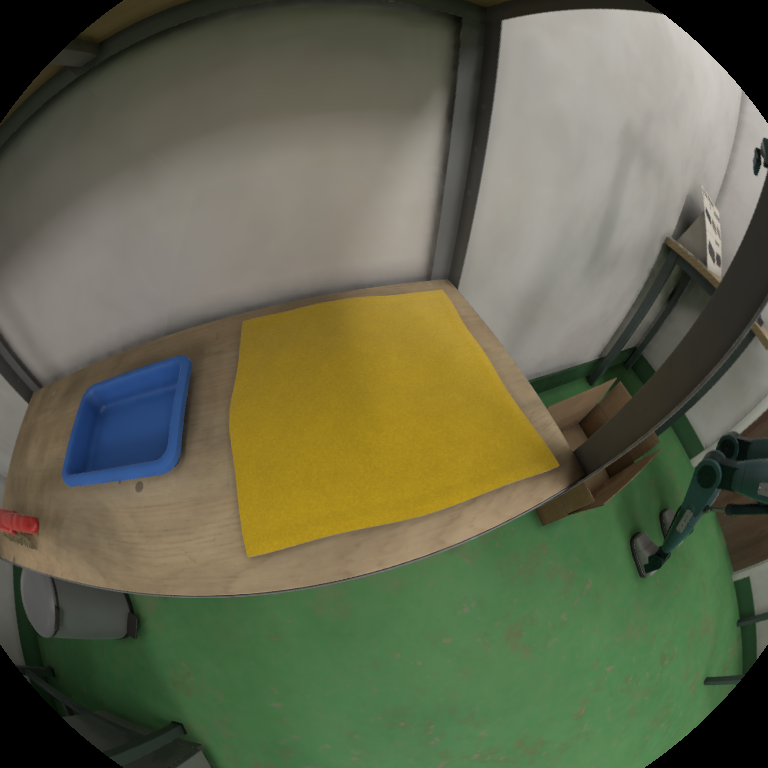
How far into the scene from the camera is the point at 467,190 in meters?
0.341

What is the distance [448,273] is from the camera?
47.2 centimetres

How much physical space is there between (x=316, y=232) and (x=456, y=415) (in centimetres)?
31.8

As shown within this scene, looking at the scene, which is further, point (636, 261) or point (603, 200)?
point (636, 261)

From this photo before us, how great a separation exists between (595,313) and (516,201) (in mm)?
623

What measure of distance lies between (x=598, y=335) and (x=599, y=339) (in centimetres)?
4.7

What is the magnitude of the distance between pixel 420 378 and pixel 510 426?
0.118 metres

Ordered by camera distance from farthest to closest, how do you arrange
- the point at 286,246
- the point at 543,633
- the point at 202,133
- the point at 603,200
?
the point at 543,633 > the point at 603,200 > the point at 286,246 > the point at 202,133

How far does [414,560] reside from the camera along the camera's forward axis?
208 mm

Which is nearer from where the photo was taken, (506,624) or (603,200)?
(603,200)

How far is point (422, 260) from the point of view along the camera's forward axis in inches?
17.86

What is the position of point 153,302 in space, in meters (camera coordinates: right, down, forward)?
(-0.377, -0.133, 0.334)

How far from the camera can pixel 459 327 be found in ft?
1.254

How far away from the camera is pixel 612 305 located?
2.476ft

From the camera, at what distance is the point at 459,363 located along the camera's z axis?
340 millimetres

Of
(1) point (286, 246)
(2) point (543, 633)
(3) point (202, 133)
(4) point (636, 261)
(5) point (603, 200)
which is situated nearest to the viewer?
(3) point (202, 133)

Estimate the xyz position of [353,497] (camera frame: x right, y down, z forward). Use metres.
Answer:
(-0.027, 0.102, 0.235)

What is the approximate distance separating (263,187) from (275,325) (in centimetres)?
19.9

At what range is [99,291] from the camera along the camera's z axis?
267mm

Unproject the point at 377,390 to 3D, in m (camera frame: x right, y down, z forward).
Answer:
(-0.007, 0.007, 0.310)

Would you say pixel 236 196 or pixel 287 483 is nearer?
pixel 287 483

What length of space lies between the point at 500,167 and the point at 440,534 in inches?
20.53

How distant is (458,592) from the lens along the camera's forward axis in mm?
627
